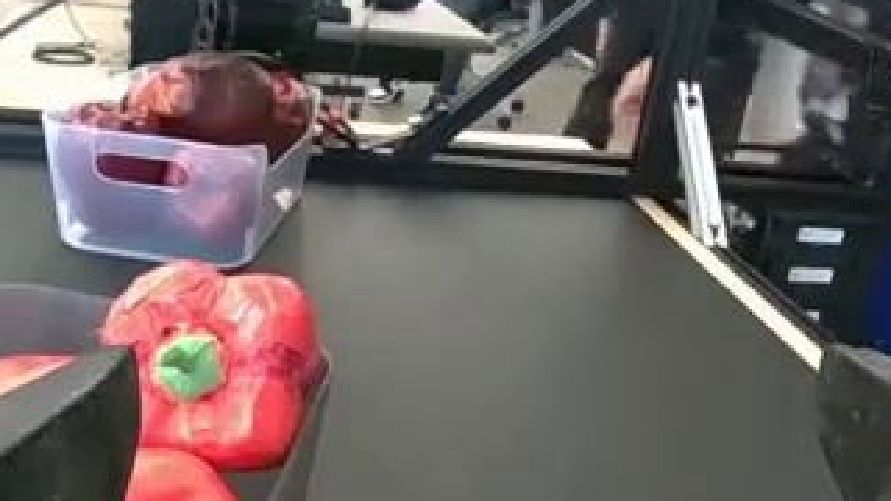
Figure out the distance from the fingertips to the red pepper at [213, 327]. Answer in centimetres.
17.6 cm
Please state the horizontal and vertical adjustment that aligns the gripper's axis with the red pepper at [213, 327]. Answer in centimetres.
left 6.8 cm, then down 6.6 cm
